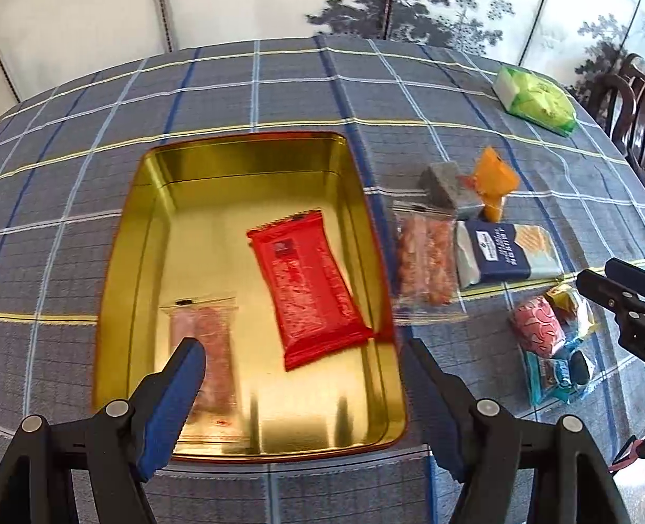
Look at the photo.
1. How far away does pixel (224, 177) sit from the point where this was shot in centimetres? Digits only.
28.5
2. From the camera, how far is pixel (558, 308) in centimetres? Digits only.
23.8
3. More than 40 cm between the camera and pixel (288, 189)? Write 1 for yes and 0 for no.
0
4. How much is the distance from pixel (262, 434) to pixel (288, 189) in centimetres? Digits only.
20.2
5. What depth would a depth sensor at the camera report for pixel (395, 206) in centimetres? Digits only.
27.4
